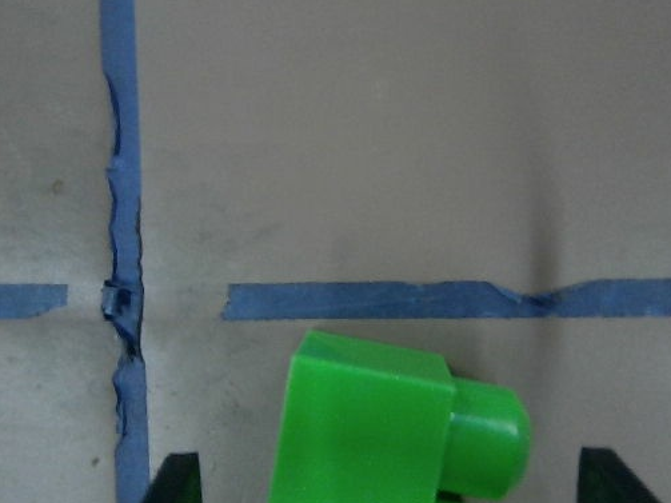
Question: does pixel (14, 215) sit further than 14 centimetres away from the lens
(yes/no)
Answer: yes

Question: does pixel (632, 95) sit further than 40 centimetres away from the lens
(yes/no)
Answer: no

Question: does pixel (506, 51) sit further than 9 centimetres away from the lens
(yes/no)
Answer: yes

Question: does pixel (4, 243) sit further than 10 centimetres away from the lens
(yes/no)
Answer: yes

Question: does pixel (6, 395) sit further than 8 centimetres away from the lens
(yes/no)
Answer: yes

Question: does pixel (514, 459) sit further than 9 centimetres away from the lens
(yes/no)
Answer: yes

